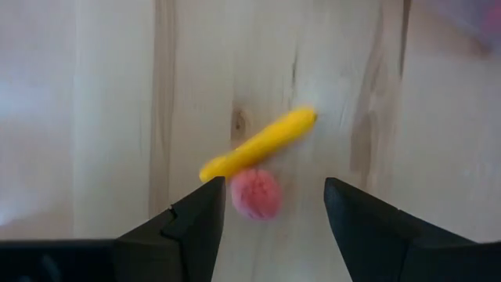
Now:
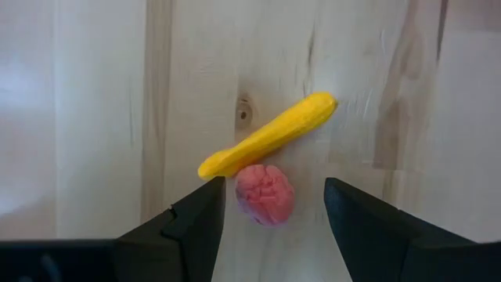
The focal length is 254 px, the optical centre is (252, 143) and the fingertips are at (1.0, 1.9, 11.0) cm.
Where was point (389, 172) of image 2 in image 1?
[364, 174]
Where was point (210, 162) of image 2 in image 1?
[210, 167]
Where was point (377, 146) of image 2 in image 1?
[353, 152]
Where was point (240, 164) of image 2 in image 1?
[236, 168]
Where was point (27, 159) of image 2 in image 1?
[46, 165]
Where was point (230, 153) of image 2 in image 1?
[227, 158]
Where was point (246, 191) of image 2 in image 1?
[241, 191]
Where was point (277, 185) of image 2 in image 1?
[267, 186]
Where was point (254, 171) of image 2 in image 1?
[247, 174]
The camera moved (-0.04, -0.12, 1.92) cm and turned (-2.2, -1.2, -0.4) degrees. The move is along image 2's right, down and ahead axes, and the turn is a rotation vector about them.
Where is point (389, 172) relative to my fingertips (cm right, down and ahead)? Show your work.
Match in image 1: (364, 174)
Lens distortion: small
Corrected for the turn = (364, 174) rotated by (2.2, 1.2, 0.4) degrees = (370, 165)
Parallax in x = 370 - 389 = -19 px
Pixels from centre = 370 - 252 = 118 px
Depth = (focal length * move right - pixels from centre * move ahead) / parallax = (254 * (-0.04) - 118 * 1.92) / (-19) = (-10.16 - 226.56) / (-19) = -236.72 / (-19) = 12.5 cm
Right of the camera = (x - centre x) * depth / focal length = (389 - 252) * 12.5 / 254 = 6.7 cm
Down from the camera = (y - centre y) * depth / focal length = (172 - 143) * 12.5 / 254 = 1.4 cm
Offset = (right, down, depth) - fingertips = (6.7, 1.4, 12.5) - (1.0, 1.9, 11.0) = (5.7, -0.5, 1.5) cm
Between the fingers? no
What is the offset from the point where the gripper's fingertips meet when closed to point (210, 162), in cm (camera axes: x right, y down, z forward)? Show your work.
Match in image 1: (210, 167)
Lens distortion: small
Corrected for the turn = (210, 167) rotated by (2.2, 1.2, 0.4) degrees = (215, 157)
Parallax in x = 215 - 210 = 5 px, too small to triangulate
Estimated depth ≈ 11.5 cm
Right of the camera = (x - centre x) * depth / focal length = (210 - 252) * 11.5 / 254 = -1.9 cm
Down from the camera = (y - centre y) * depth / focal length = (162 - 143) * 11.5 / 254 = 0.9 cm
Offset = (right, down, depth) - fingertips = (-1.9, 0.9, 11.5) - (1.0, 1.9, 11.0) = (-2.9, -1.0, 0.5) cm
Between the fingers? maybe
